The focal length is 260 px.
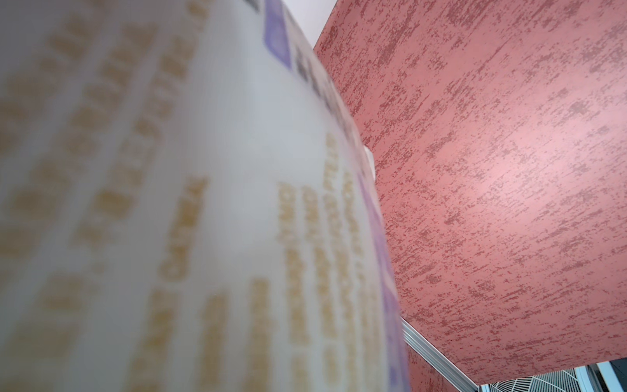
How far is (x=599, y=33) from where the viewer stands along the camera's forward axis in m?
0.373

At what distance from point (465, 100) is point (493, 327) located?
1.850 ft

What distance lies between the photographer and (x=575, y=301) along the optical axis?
548 millimetres

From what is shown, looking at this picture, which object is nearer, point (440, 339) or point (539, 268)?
point (539, 268)

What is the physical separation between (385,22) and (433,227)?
0.431 m

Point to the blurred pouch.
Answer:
(119,214)

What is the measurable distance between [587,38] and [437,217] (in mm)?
375

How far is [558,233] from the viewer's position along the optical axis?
1.663ft

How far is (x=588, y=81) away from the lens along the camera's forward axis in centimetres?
39.8

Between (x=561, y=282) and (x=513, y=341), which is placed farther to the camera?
(x=513, y=341)

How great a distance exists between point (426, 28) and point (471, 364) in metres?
0.858

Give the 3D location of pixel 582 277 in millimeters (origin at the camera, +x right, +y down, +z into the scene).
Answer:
(567, 160, 520)

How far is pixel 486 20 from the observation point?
0.426 m

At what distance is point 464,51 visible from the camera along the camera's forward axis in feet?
1.498

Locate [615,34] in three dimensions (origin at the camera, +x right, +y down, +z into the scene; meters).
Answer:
(0.444, -0.220, 0.365)

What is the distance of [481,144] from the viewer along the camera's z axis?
19.87 inches

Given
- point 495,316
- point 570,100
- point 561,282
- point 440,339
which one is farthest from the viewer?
point 440,339

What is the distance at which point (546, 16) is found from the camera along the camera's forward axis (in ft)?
1.284
